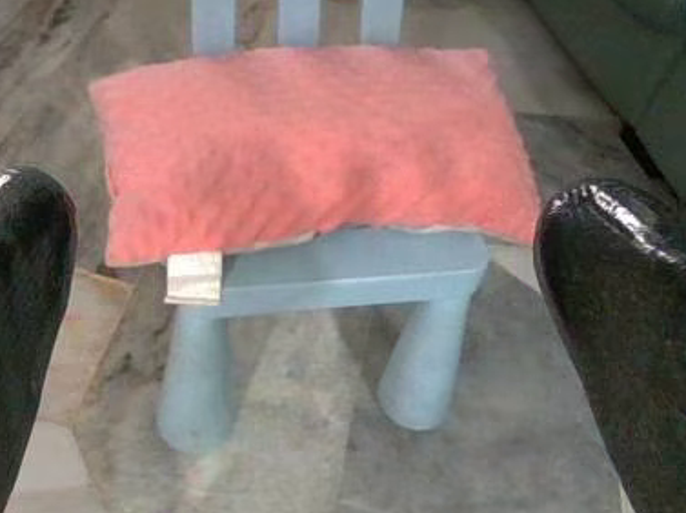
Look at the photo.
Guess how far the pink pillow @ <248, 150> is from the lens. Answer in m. 0.665 metres
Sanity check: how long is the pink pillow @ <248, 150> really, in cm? 39.3 centimetres
